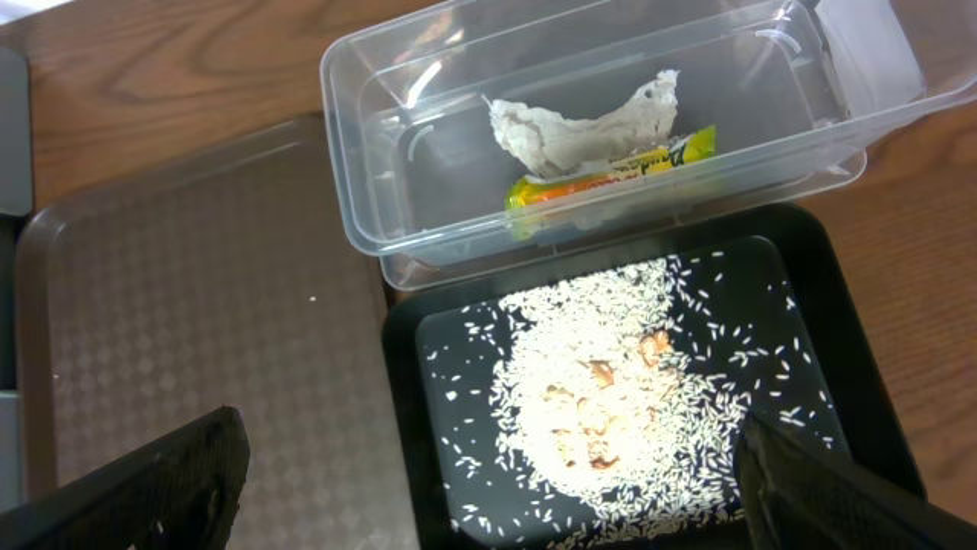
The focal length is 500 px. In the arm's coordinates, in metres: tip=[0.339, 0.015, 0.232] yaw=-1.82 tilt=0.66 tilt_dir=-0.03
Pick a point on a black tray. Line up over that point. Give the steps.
Black tray: pixel (785, 226)
Going straight down, the gripper lands at: (546, 401)
Error right in the image ≈ 0.150 m
Error up in the image ≈ 0.106 m
Image right, in the arm's axes = (cos(yaw), sin(yaw)) = (cos(-1.82), sin(-1.82)) = (-0.247, -0.969)
Image up, in the arm's axes = (-sin(yaw), cos(yaw)) = (0.969, -0.247)
Move = error right * image right + error up * image up = 0.150 * (-0.247, -0.969) + 0.106 * (0.969, -0.247) = (0.066, -0.172) m
Target = tip + move = (0.339, 0.015) + (0.066, -0.172) = (0.405, -0.157) m
Distance to move = sqrt(0.066^2 + (-0.172)^2) = 0.184 m
Lined up before moving (within 0.02 m)? 0.184 >= 0.02, so no
